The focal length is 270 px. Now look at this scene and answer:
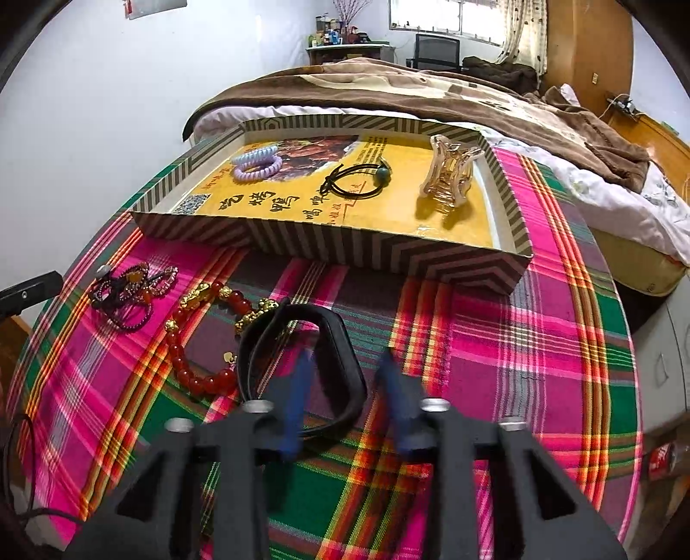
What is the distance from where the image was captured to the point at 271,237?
0.161 m

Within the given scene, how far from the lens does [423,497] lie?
0.085 m

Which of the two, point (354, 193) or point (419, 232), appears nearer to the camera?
point (419, 232)

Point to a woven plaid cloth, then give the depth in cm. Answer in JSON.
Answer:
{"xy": [539, 344], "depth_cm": 12.4}

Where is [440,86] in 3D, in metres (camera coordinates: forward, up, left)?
(0.827, 0.861, -0.414)

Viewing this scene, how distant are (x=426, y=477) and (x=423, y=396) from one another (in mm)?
47

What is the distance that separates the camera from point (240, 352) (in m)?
0.113

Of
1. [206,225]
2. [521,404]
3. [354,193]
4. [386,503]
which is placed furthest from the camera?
[354,193]

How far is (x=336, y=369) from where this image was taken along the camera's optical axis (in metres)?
0.127

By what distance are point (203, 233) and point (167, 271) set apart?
0.040m

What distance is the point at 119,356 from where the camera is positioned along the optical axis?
0.132 meters

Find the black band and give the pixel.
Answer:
(341, 366)

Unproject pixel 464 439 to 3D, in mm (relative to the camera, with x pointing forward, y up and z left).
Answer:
(60, -42, -34)

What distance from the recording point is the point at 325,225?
5.53 inches

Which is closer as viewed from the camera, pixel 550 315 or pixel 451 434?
pixel 451 434

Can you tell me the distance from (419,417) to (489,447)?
0.084 feet

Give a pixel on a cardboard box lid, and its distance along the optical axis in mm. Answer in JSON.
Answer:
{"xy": [388, 254], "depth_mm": 147}

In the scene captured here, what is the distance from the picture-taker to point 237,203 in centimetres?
22.0

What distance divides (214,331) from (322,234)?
0.086 metres

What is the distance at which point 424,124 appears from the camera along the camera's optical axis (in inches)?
10.52
